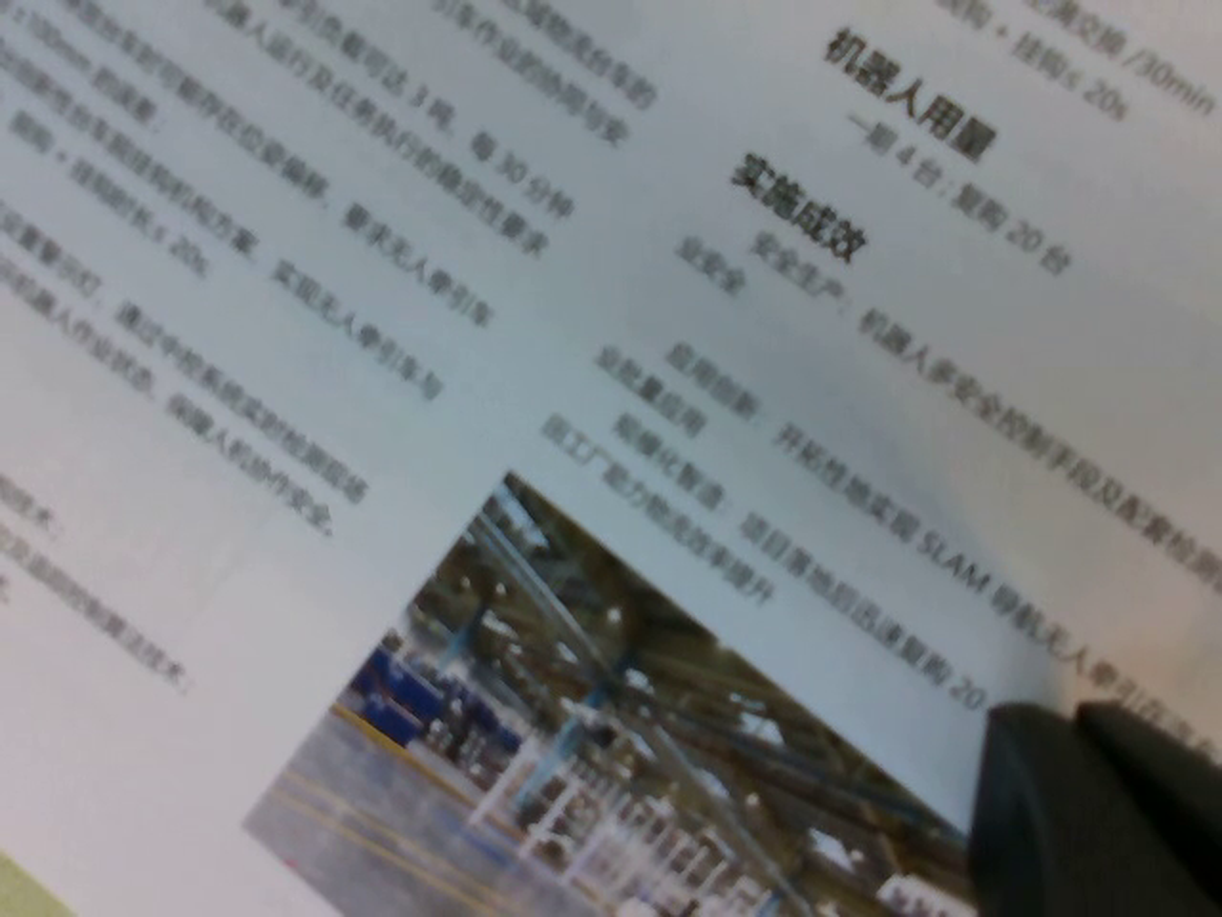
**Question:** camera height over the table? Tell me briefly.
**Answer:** It's 13.2cm up.

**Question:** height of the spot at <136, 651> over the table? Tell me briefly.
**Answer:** Its height is 0.0cm.

